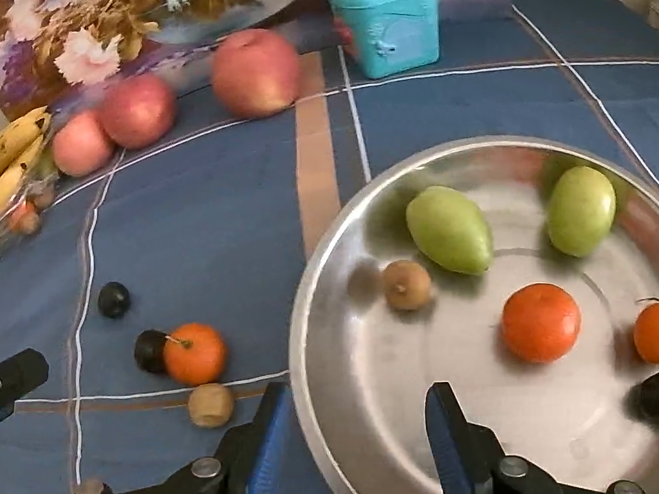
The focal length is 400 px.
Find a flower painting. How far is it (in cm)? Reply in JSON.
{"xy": [76, 20], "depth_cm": 24.1}
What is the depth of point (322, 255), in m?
0.194
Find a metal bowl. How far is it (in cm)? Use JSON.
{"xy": [365, 362], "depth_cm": 19.6}
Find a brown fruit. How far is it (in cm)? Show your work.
Position in the image: (405, 281)
Opposite edges: (403, 260), (411, 310)
Span in the image = sqrt((411 - 403)**2 + (310 - 260)**2) = 51 px
True span ~ 2.5 cm
Depth = focal length * true span / span in the image = 400 * 2.5 / 51 = 19.6 cm
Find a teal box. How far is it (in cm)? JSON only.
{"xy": [387, 22], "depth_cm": 24.2}
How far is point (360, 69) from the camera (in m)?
0.295
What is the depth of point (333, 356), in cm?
18.8
